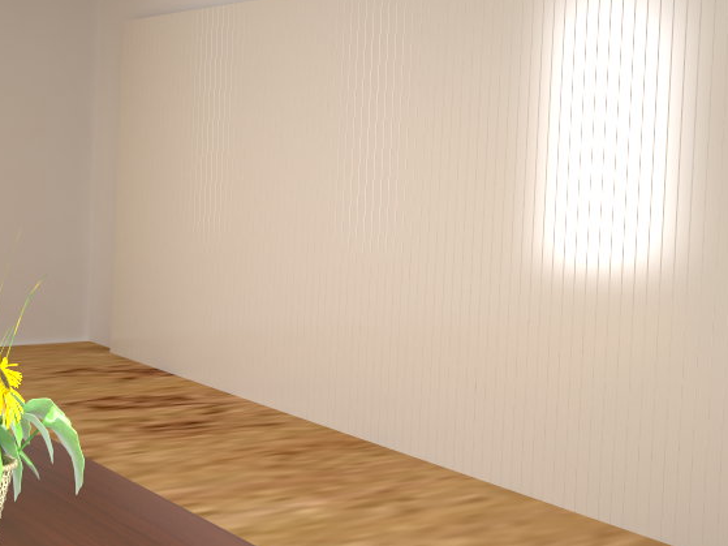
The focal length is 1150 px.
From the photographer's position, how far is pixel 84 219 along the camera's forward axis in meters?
7.12

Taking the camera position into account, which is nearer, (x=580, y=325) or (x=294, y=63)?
(x=580, y=325)

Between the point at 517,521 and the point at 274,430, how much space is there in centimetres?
145

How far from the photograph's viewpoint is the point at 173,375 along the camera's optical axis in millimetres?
6170

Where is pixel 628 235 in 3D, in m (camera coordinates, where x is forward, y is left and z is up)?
(3.83, -0.87, 0.13)

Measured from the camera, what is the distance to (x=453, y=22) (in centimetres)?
445

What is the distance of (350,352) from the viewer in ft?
16.4

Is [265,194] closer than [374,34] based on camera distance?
No

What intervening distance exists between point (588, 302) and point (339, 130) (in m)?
1.56

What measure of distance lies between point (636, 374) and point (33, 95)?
439 cm

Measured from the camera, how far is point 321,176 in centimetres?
515

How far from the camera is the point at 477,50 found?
436cm

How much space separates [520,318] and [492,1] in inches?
46.7

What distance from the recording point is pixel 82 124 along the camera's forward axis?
7.04m

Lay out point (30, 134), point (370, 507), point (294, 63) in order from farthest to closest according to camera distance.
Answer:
point (30, 134), point (294, 63), point (370, 507)

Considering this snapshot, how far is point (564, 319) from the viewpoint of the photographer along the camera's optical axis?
160 inches

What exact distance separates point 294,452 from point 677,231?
5.99 ft

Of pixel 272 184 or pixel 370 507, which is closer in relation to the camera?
pixel 370 507

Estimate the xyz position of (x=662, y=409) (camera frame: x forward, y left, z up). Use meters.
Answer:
(3.75, -0.95, -0.43)

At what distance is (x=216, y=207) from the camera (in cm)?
585

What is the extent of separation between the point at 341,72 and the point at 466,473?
180cm

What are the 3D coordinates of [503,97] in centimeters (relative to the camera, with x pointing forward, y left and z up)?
(426, -52, 65)

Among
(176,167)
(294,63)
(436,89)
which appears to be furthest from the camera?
(176,167)
